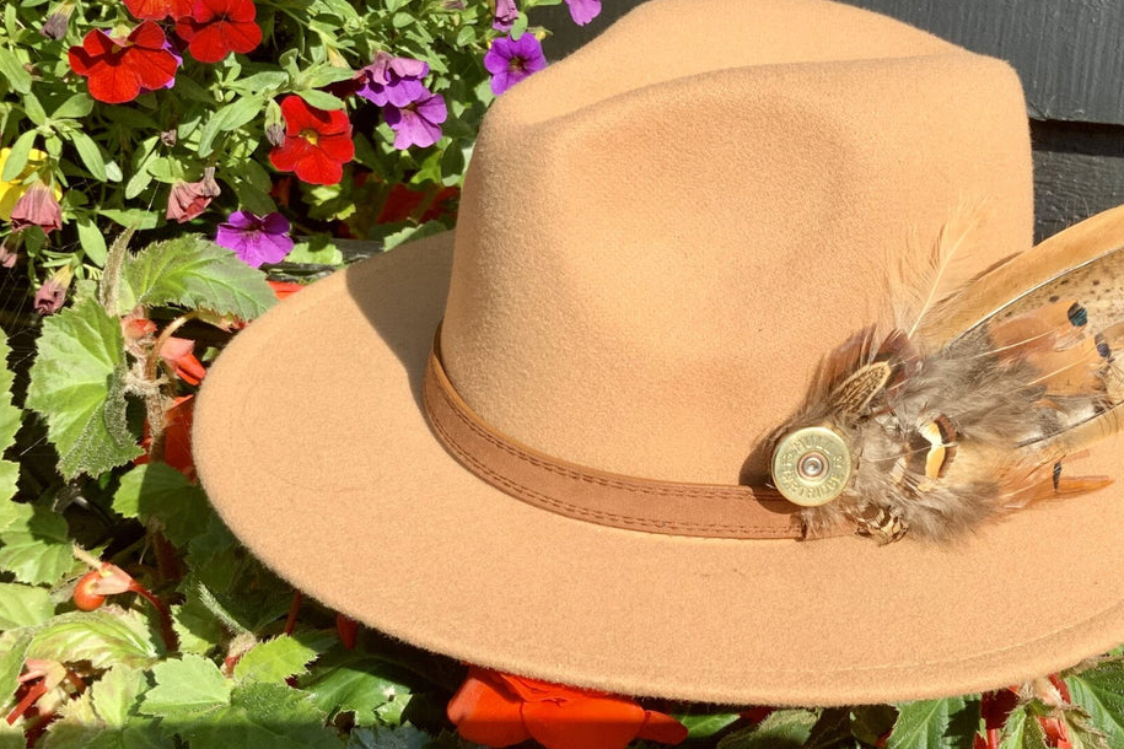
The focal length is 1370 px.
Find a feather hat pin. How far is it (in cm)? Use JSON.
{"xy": [1027, 365], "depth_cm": 45.9}
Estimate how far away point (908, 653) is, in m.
0.424
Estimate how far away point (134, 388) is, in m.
0.571
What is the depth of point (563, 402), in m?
0.451
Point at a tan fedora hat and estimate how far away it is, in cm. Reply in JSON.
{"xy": [682, 382], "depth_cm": 43.7}
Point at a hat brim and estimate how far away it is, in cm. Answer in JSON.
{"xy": [661, 597], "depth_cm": 44.0}
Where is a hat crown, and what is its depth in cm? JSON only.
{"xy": [714, 220], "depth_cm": 44.3}
